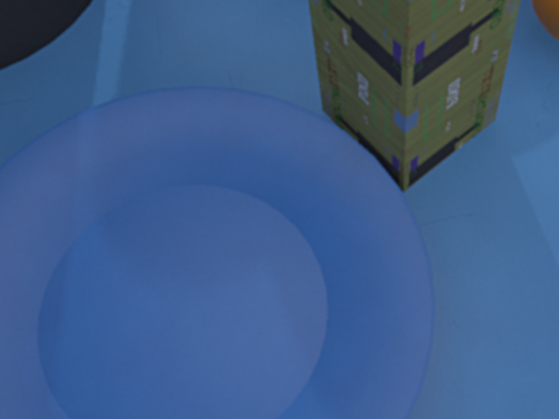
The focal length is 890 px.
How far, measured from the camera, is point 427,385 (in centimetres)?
43.7

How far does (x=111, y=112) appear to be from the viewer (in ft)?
1.66

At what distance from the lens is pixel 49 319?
47.1 centimetres

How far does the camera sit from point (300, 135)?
1.603 feet

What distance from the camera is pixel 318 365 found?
0.44 metres

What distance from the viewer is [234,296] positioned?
46.5cm

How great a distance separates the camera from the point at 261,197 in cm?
48.7

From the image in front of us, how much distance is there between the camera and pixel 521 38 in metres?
0.52
